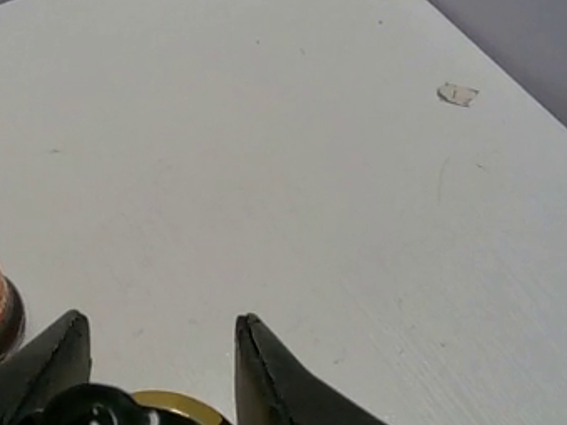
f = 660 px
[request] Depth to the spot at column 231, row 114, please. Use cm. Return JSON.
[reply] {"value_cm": 49.5}
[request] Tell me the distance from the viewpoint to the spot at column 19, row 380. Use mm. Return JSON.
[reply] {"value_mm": 95}
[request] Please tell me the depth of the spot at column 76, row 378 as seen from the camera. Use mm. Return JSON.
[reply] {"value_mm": 120}
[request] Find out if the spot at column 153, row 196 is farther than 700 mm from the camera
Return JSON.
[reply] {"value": false}
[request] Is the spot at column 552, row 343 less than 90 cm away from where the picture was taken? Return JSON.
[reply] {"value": true}
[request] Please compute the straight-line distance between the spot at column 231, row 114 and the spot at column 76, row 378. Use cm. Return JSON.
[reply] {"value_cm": 38.9}
